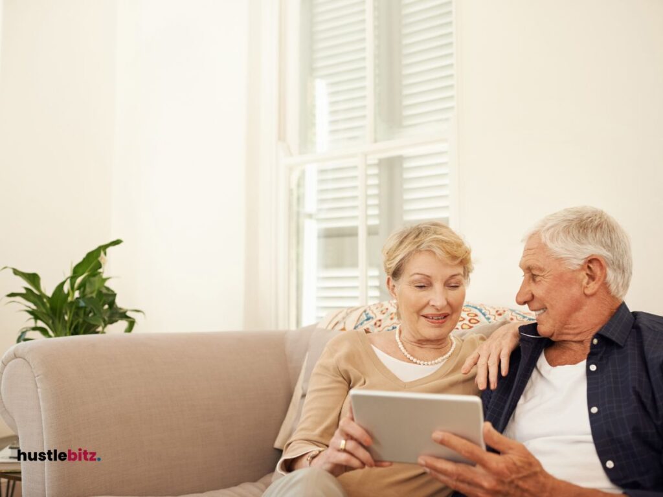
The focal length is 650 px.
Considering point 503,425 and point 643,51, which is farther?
point 643,51

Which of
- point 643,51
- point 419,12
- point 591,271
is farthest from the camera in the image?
point 419,12

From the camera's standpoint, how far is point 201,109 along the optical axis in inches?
128

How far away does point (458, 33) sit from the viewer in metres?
2.47

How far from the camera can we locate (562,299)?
4.62 feet

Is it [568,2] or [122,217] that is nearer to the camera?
[568,2]

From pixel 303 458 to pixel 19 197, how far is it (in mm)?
2359

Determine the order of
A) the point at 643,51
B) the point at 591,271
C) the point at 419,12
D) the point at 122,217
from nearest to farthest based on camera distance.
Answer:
1. the point at 591,271
2. the point at 643,51
3. the point at 419,12
4. the point at 122,217

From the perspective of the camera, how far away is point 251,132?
3.12 metres

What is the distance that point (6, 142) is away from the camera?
3152 millimetres

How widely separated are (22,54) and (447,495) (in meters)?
2.95

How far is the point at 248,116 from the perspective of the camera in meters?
3.11

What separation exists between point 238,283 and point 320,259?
40 centimetres

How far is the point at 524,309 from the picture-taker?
2170mm

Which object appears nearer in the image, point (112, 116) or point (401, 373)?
point (401, 373)

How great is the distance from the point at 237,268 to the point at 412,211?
89 cm

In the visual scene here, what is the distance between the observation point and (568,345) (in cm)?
147

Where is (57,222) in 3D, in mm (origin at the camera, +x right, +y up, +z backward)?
(-1420, 132, -3348)

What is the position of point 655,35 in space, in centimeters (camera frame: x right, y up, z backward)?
(101, 66, -201)

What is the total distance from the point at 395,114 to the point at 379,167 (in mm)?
238

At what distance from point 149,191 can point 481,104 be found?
1.89 meters

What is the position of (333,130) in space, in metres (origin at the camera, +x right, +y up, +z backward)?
(0.01, 0.55, -3.00)

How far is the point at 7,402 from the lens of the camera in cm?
158
